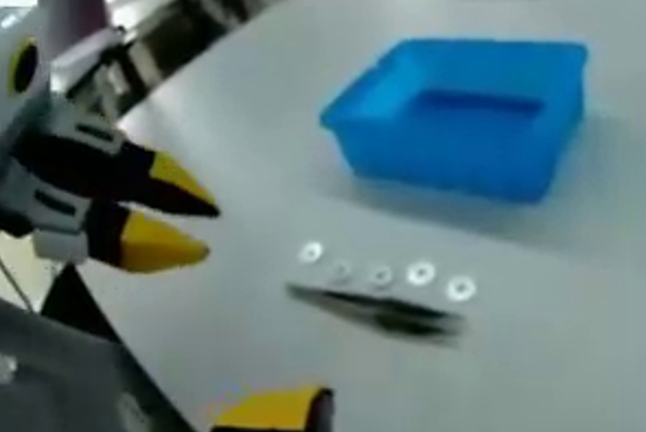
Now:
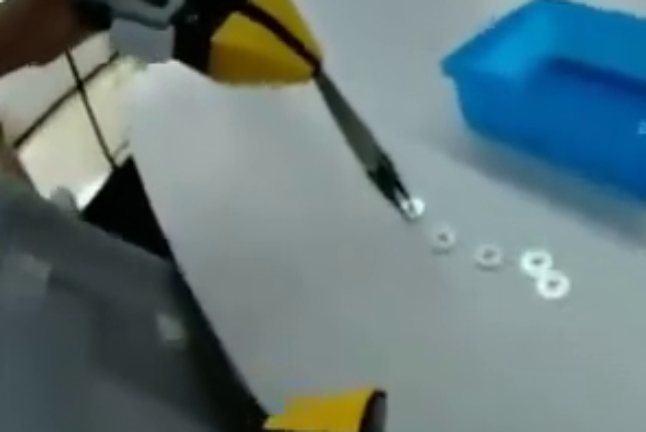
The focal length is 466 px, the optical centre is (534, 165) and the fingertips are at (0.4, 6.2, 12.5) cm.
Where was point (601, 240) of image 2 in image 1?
[482, 244]
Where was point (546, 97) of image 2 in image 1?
[419, 128]
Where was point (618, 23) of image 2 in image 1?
[475, 49]
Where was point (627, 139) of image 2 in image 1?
[491, 150]
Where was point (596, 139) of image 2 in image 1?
[465, 156]
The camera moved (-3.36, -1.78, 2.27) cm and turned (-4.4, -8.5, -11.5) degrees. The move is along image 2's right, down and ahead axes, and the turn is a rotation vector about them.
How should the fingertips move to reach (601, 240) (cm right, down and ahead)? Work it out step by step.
Match in image 1: (482, 244)
Lens distortion: small
Without the rotation = (482, 244) rotated by (4.4, 8.5, 11.5) degrees = (540, 202)
Parallax in x = 540 - 601 = -61 px
Pixels from centre = 540 - 534 = 6 px
Depth = (focal length · move right - pixels from centre · move ahead) / parallax = (466 · (-3.36) - 6 · 2.27) / (-61) = (-1565.76 - 13.62) / (-61) = -1579.38 / (-61) = 25.9 cm
Right of the camera = (x - centre x) · depth / focal length = (601 - 534) · 25.9 / 466 = 3.7 cm
Down from the camera = (y - centre y) · depth / focal length = (240 - 165) · 25.9 / 466 = 4.2 cm
From the fingertips = (right, down, depth) - fingertips = (3.7, 4.2, 25.9) - (0.4, 6.2, 12.5) = (3.3, -2.0, 13.4) cm
Between the fingers? no
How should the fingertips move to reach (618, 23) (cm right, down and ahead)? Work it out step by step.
Match in image 1: (475, 49)
Lens distortion: too large to triangulate
Depth ≈ 32.9 cm
Right of the camera ≈ 6.2 cm
Down from the camera ≈ -10.5 cm
From the fingertips = (right, down, depth) - fingertips = (6.2, -10.5, 32.9) - (0.4, 6.2, 12.5) = (5.8, -16.7, 20.4) cm
Between the fingers? no
